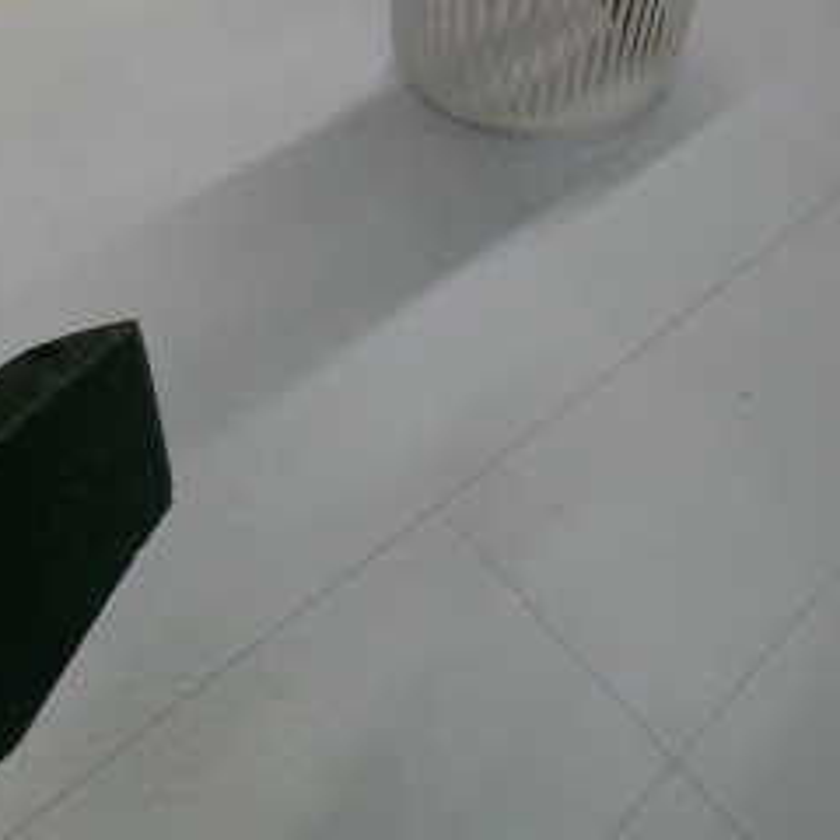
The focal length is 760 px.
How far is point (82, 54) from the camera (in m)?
0.307
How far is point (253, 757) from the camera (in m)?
0.183
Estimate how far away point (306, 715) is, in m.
0.189
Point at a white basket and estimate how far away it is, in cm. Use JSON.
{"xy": [533, 64], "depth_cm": 27.4}
